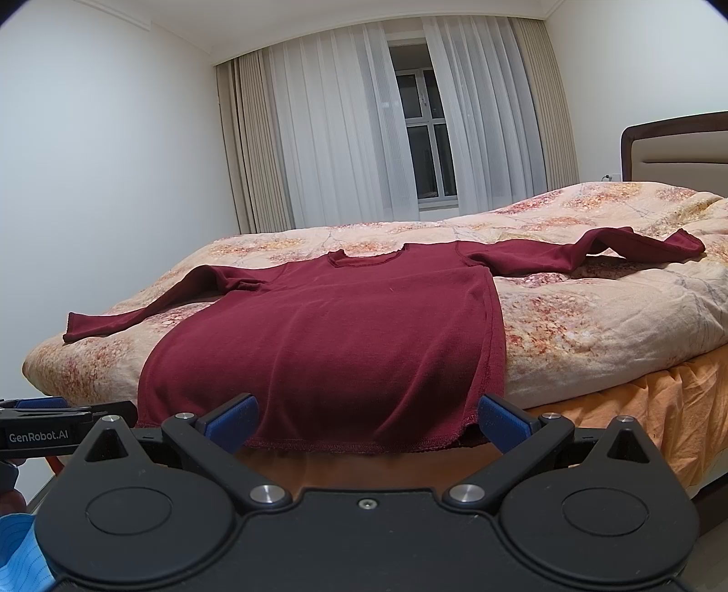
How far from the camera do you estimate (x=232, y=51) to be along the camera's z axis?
7.723 feet

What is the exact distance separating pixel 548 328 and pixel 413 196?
9.320 feet

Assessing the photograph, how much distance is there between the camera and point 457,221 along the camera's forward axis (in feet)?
3.30

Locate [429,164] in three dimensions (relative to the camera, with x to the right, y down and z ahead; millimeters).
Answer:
(670, -1661, 3504)

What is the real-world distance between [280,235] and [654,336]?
1042 millimetres

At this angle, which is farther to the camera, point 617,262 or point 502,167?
point 502,167

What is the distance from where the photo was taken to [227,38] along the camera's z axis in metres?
2.13

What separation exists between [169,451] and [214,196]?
9.996 feet

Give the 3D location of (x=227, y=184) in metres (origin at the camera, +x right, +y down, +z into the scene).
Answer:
(-1.332, -1.210, 2.837)

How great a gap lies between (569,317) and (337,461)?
26.2cm

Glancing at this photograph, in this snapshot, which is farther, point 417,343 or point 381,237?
point 381,237

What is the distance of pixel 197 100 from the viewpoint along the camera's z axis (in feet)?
7.44

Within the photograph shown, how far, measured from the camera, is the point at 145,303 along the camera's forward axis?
600mm

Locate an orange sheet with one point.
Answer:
(646, 410)

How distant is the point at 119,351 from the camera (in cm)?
37.8

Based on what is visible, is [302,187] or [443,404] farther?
[302,187]

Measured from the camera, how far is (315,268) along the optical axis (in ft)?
2.17

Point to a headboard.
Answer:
[678, 145]

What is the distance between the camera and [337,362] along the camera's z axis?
297 millimetres
